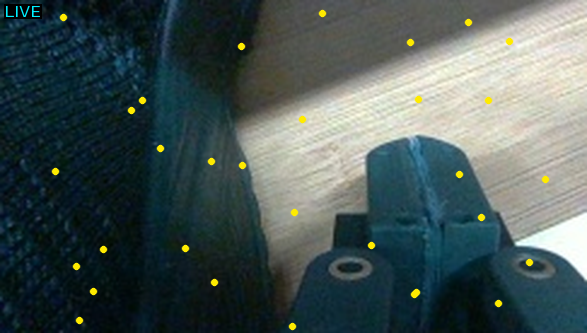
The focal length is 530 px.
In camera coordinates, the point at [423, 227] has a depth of 0.074 m.
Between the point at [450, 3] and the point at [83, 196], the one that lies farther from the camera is the point at [450, 3].
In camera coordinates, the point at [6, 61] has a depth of 0.066 m.
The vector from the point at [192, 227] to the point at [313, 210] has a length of 0.046 m.
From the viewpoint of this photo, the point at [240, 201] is 0.113 m away.
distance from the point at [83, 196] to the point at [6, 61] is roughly 0.018 m
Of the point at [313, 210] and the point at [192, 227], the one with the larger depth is the point at [313, 210].
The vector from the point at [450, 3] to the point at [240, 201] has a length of 0.084 m.
